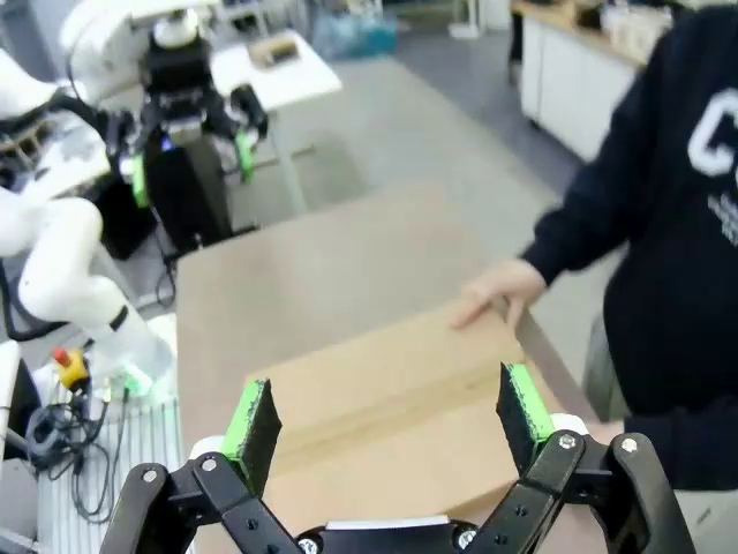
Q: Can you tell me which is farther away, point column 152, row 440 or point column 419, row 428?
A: point column 152, row 440
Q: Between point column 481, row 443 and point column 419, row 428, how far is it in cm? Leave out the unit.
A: 7.2
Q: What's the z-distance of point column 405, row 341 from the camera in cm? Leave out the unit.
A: 53.2
